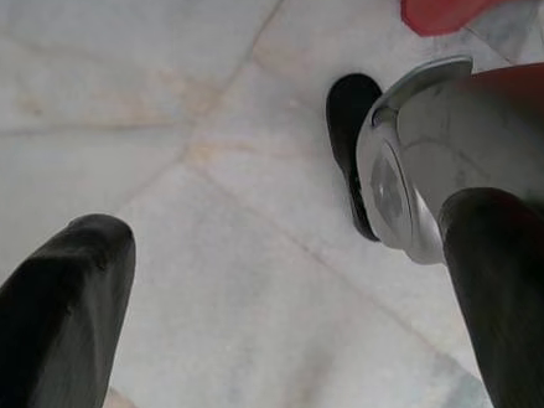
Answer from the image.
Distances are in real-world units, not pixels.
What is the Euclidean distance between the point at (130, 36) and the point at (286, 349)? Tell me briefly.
About 428 millimeters.
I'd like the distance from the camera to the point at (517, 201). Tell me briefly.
The depth is 89 millimeters.
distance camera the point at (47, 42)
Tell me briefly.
I'd say 601 millimeters.
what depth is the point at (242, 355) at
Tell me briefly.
643 millimeters, roughly.
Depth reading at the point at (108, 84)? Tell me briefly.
604 millimeters, roughly.
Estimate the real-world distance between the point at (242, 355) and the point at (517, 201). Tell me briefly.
Straight line: 593 millimeters.
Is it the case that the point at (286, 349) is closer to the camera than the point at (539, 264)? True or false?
False
